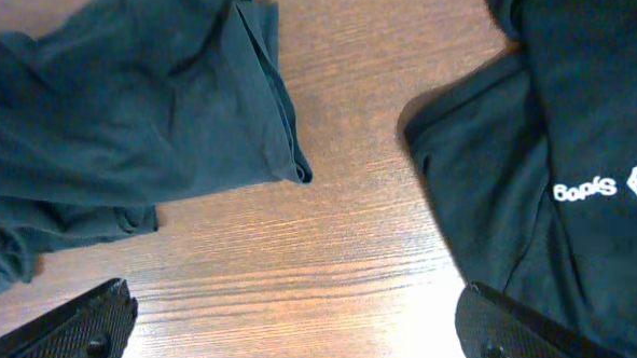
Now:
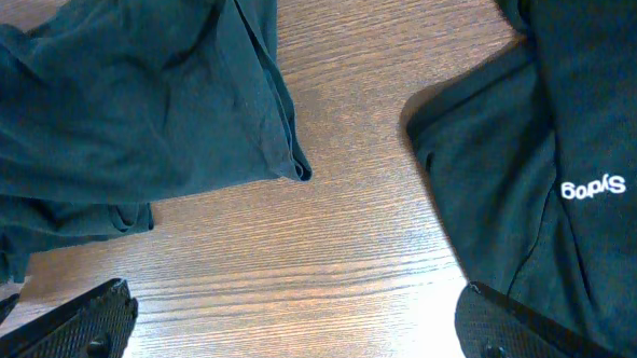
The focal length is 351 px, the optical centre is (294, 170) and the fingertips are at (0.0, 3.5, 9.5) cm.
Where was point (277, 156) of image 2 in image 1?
[279, 159]
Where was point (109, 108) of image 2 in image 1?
[116, 113]
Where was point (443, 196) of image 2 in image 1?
[440, 198]
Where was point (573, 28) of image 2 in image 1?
[563, 37]
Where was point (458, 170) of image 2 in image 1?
[454, 173]
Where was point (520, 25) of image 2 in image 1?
[512, 33]
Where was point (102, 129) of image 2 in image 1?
[109, 134]
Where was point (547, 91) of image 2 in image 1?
[538, 96]
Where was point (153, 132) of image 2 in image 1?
[158, 136]
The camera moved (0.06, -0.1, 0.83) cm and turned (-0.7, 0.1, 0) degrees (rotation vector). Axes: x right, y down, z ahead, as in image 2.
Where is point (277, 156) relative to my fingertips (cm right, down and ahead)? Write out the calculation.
In image 1: (279, 159)
Lens distortion: small
With the camera's turn undone = (279, 159) rotated by (0.7, -0.1, 0) degrees = (278, 155)
Disparity in x = 278 - 277 = 1 px, too small to triangulate
Depth by eye ≈ 24.3 cm
Right of the camera = (x - centre x) × depth / focal length = (277 - 294) × 24.3 / 351 = -1.2 cm
Down from the camera = (y - centre y) × depth / focal length = (156 - 170) × 24.3 / 351 = -1.0 cm
Offset = (right, down, depth) - fingertips = (-1.2, -1.0, 24.3) - (0.0, 3.5, 9.5) = (-1.2, -4.5, 14.8) cm
Would closing now pinch that exact spot? no
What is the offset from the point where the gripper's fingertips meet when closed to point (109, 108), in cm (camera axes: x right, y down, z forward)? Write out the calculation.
In image 1: (116, 113)
Lens distortion: small
With the camera's turn undone = (116, 113) rotated by (0.7, -0.1, 0) degrees = (115, 109)
Disparity in x = 115 - 109 = 6 px, too small to triangulate
Depth by eye ≈ 27.5 cm
Right of the camera = (x - centre x) × depth / focal length = (109 - 294) × 27.5 / 351 = -14.5 cm
Down from the camera = (y - centre y) × depth / focal length = (108 - 170) × 27.5 / 351 = -4.9 cm
Offset = (right, down, depth) - fingertips = (-14.5, -4.9, 27.5) - (0.0, 3.5, 9.5) = (-14.5, -8.4, 18.0) cm
Would closing now pinch that exact spot? no
